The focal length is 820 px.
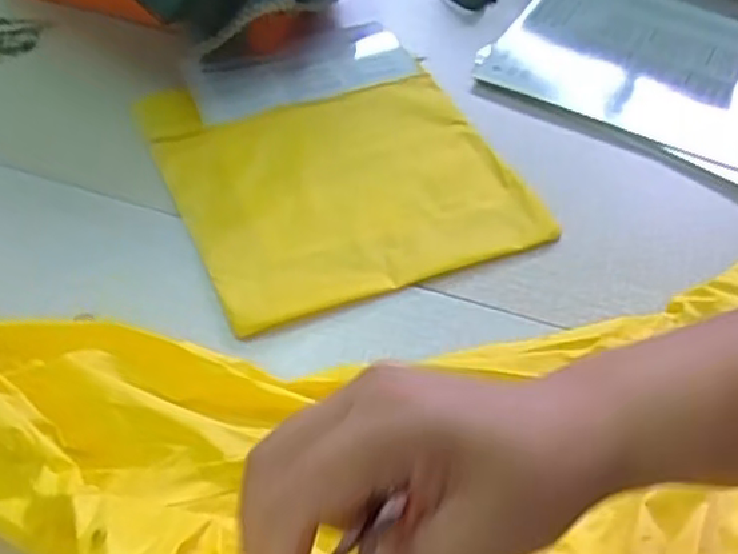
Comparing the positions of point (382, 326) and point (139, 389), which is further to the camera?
point (382, 326)

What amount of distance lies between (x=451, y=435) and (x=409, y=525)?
28mm

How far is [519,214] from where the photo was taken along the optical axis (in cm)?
65.9

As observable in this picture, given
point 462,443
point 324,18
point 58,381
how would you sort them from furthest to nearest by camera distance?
point 324,18 → point 58,381 → point 462,443

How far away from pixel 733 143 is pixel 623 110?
0.931 ft

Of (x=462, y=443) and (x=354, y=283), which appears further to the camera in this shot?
(x=354, y=283)

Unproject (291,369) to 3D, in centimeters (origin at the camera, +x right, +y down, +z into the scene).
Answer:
(-5.3, 6.3, 56.0)

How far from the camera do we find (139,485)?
39.1cm

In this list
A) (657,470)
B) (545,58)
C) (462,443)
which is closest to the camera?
(462,443)

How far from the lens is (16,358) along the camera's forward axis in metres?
0.492

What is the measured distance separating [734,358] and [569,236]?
371 millimetres

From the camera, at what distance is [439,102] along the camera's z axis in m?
0.763

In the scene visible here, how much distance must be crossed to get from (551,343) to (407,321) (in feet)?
0.355

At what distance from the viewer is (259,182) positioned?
665 millimetres

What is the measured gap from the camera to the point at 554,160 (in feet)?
2.367

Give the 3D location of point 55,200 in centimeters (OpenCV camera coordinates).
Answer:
(-24.7, -6.0, 64.3)

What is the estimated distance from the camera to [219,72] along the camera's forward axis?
2.524 feet

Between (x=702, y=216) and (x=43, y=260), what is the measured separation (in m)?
0.533

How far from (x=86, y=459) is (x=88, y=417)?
0.023 metres

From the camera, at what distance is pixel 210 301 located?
57.4 cm

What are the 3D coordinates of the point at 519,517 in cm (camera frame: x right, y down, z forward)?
(4.5, 7.2, 24.4)

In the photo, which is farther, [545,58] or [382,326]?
[545,58]

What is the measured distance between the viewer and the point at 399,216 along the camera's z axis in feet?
2.148
